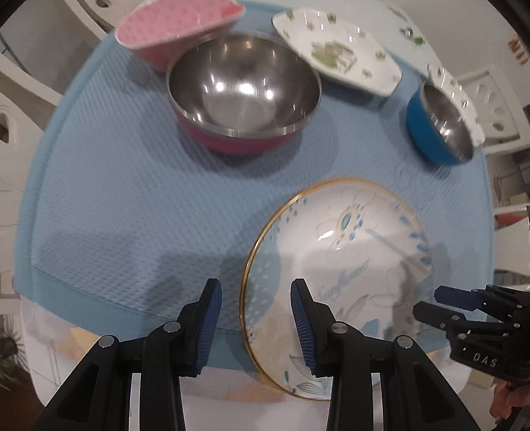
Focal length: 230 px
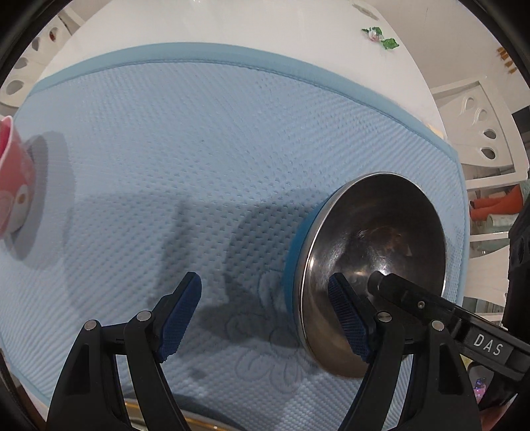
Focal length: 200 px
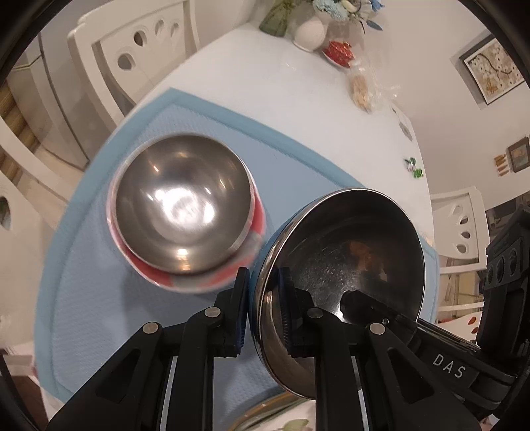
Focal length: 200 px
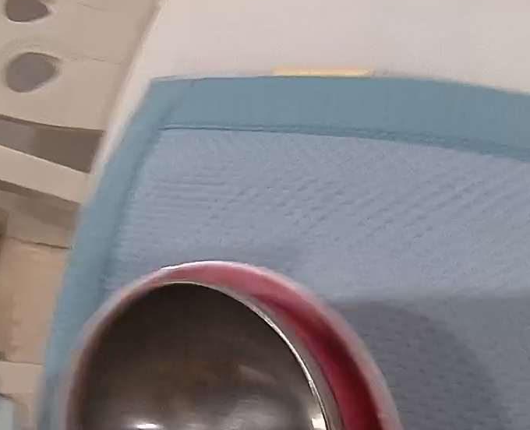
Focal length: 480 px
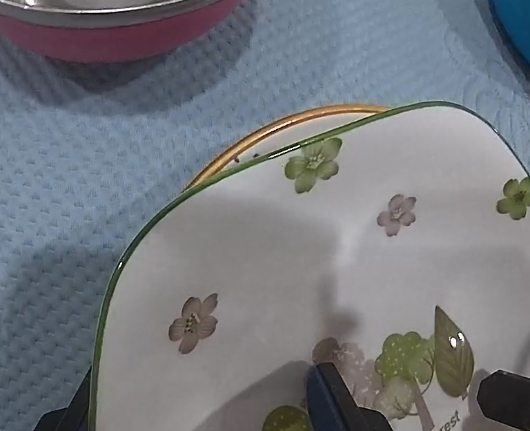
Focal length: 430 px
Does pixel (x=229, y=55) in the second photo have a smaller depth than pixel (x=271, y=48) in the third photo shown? Yes.
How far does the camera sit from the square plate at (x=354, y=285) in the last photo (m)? Roughly 0.146m.
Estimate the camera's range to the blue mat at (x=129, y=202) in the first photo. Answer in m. Roughly 0.160m.
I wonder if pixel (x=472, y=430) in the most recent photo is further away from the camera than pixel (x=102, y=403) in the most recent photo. Yes.
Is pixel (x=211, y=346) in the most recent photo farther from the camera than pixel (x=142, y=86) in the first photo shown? No.
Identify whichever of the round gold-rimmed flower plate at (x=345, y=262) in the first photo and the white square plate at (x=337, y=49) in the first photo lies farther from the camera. The white square plate.
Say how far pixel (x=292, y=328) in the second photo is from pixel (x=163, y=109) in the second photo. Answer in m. Roughly 0.192m.
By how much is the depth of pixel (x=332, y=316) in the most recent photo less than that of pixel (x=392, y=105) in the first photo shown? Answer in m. 0.084m.
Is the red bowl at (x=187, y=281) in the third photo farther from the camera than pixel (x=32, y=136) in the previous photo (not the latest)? No.
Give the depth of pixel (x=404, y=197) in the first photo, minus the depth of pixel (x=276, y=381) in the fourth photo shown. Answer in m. 0.072m.
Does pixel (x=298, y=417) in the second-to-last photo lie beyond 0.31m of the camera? No.
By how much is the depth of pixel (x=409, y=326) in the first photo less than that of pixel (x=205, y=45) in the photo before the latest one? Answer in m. 0.126m.
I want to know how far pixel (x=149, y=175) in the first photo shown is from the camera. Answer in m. Roughly 0.166m.
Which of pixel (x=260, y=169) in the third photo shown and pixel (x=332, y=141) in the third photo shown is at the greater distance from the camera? Pixel (x=332, y=141) in the third photo shown.
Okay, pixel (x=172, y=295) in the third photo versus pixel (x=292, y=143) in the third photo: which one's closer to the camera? Pixel (x=172, y=295) in the third photo.
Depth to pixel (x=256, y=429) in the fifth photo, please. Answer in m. Roughly 0.129m.
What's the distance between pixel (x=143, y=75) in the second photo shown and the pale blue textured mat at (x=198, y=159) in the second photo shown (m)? Roughly 0.114m.
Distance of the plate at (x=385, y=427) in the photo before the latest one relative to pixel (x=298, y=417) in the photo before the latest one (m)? Roughly 0.025m.
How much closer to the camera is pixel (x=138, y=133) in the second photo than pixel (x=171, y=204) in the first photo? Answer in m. 0.043m.
